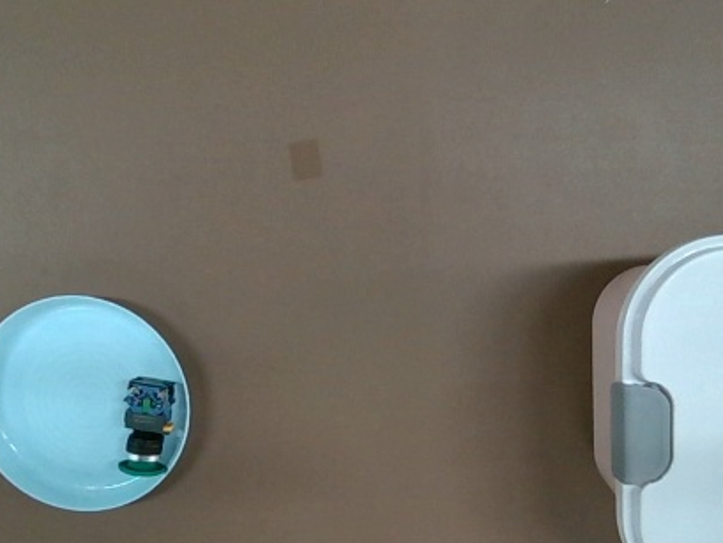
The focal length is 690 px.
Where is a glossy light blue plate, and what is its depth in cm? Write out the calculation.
Pixel: (55, 365)
Opposite edges: (80, 296), (80, 510)
Apparent size = 510 - 296 = 214 px
Physical size ~ 18.2 cm
Depth = focal length * physical size / apparent size = 690 * 18.2 / 214 = 58.7 cm
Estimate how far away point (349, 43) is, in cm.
53.1
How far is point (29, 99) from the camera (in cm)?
54.2
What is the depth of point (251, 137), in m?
0.544
